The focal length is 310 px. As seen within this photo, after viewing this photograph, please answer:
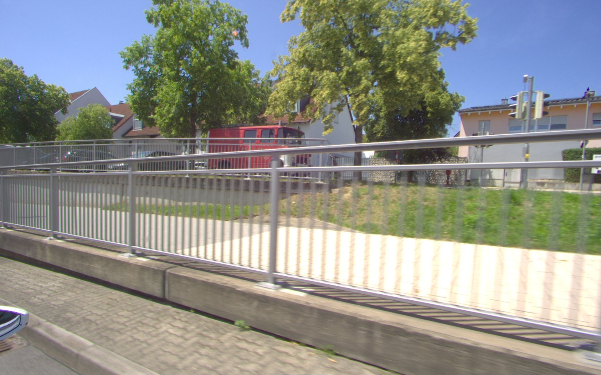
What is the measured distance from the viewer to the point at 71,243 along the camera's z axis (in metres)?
5.09

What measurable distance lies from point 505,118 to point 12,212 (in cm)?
3182

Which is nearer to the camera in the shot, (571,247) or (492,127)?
(571,247)

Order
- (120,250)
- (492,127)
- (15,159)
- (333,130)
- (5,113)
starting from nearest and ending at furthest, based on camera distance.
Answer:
(120,250)
(333,130)
(15,159)
(5,113)
(492,127)

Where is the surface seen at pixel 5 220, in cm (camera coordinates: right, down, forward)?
(-647, 58, 674)

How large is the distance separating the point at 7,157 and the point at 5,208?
13.6 meters

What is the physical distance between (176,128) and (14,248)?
9097mm

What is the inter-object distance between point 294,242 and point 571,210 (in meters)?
5.78

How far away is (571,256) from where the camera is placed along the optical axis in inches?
175

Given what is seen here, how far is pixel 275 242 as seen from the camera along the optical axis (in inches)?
210

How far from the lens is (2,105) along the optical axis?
20.8m

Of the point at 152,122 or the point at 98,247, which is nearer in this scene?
the point at 98,247

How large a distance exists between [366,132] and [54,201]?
63.4ft

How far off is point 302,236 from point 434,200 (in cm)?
389

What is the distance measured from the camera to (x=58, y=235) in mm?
5592

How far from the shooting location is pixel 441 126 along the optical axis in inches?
747

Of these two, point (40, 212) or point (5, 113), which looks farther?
point (5, 113)

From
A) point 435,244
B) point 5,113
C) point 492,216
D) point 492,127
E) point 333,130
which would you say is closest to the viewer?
point 435,244

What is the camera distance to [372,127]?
68.6ft

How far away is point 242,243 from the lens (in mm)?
5254

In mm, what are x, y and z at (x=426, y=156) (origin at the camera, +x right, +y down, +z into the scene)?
(7971, -2247, 19485)

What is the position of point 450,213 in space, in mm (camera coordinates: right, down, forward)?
(3339, 448, 6863)

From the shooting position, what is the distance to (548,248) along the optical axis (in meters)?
4.80
